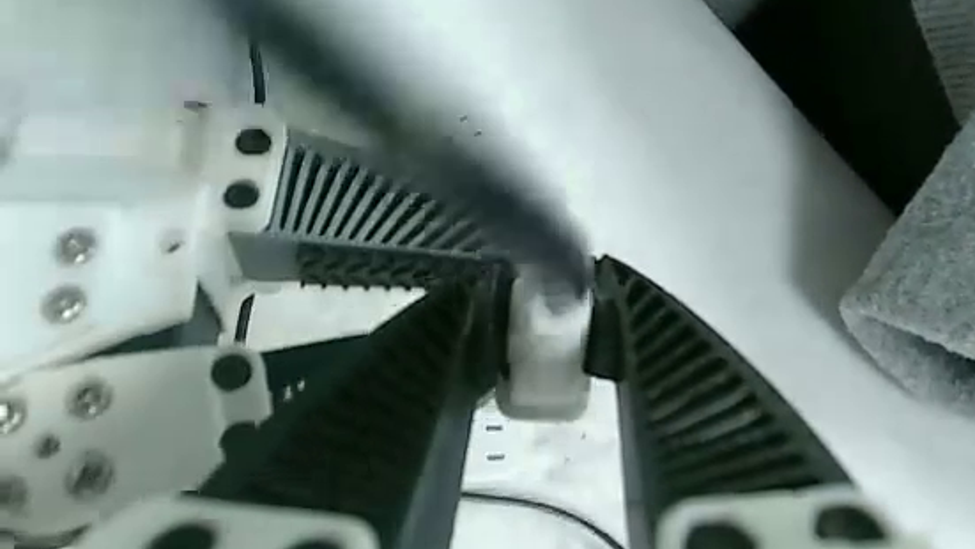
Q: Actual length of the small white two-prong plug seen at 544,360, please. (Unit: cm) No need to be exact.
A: My estimate is 2 centimeters.
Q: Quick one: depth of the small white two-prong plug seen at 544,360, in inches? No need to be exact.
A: It's about 5 inches away.
